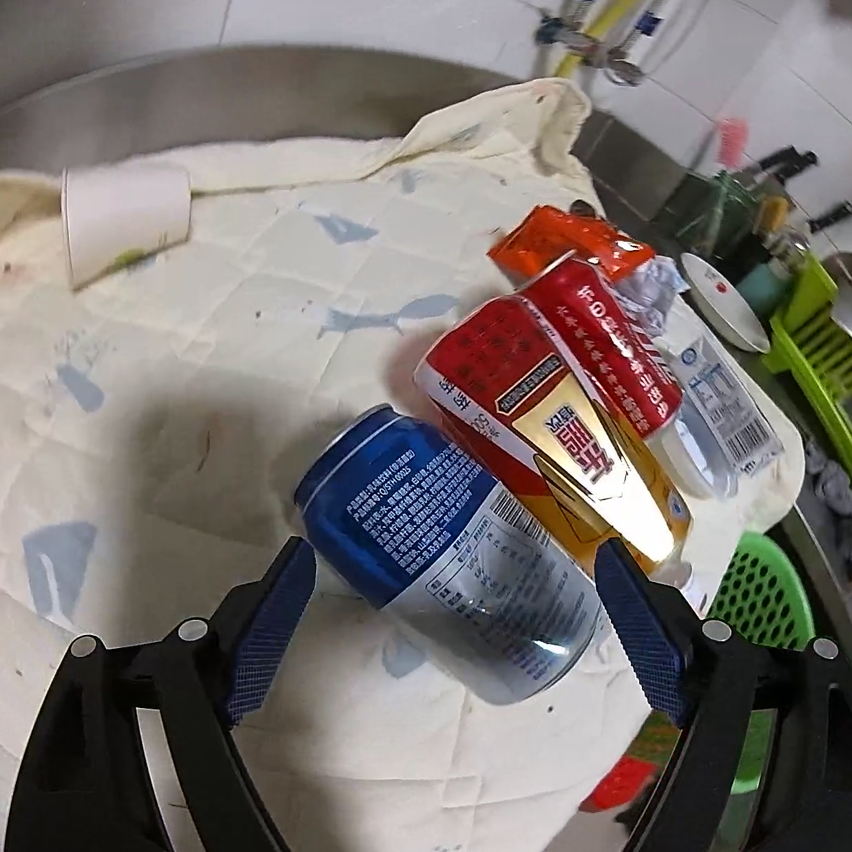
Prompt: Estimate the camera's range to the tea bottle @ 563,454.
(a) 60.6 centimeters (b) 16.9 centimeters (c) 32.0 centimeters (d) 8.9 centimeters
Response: (b)

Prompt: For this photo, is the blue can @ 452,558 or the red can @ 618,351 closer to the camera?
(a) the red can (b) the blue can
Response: (b)

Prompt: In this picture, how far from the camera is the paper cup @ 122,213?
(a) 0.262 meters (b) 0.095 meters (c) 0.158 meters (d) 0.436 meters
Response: (c)

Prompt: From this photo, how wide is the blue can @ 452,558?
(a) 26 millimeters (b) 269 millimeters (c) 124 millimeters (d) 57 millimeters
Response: (d)

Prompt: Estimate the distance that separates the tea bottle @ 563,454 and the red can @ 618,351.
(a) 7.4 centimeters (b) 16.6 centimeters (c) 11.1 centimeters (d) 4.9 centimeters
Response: (a)

